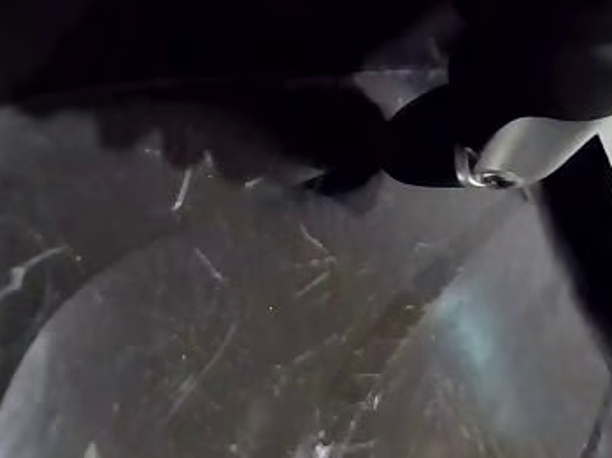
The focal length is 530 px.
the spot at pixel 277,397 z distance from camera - 82 millimetres
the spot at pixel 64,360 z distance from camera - 61 millimetres
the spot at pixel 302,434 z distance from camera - 84 millimetres
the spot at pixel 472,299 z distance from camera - 126 millimetres
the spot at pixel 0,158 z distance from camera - 58 millimetres
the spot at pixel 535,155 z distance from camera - 76 millimetres
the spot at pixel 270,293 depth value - 83 millimetres
